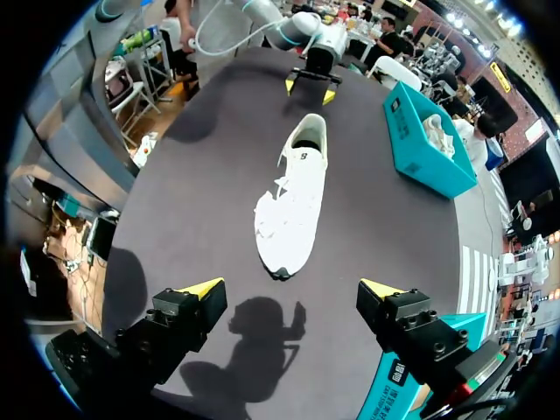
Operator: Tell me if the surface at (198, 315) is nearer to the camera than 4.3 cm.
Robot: No.
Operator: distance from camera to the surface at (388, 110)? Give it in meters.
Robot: 0.542 m.
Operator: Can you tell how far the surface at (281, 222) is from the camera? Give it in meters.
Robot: 0.267 m.
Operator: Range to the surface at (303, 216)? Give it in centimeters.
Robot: 27.3 cm.
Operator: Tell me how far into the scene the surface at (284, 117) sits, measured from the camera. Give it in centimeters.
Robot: 44.5 cm.
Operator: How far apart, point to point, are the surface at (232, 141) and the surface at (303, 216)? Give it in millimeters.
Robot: 261 mm.
